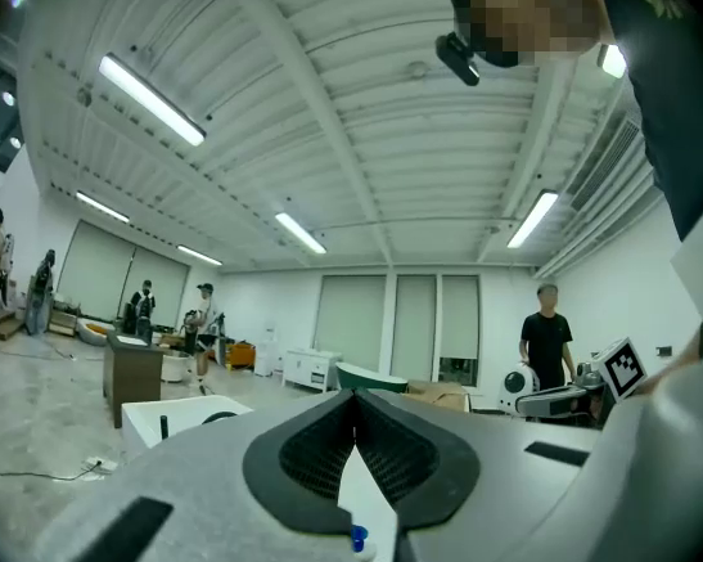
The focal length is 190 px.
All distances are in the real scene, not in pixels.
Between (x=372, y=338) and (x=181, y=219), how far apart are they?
4.518 meters

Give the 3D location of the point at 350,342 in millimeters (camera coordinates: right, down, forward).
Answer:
(-22, 1269, 3862)

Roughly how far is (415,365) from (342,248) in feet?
8.760

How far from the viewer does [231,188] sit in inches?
90.82

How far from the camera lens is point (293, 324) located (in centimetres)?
431.6

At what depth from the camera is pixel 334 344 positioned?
155.33 inches

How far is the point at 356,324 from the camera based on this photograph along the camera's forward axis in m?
3.941

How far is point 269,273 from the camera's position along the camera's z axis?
5002 mm

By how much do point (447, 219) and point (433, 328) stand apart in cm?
209.8

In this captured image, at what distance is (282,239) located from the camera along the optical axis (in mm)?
3582

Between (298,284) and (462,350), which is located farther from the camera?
(298,284)

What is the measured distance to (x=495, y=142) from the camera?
1350mm

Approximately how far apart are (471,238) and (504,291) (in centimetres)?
131.5

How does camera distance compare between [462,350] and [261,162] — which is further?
[462,350]

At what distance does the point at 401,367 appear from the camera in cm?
343.8

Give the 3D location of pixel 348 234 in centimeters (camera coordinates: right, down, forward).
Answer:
(-4.2, -79.9, 330.1)

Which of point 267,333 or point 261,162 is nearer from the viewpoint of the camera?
point 261,162

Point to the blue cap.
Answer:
[357,538]
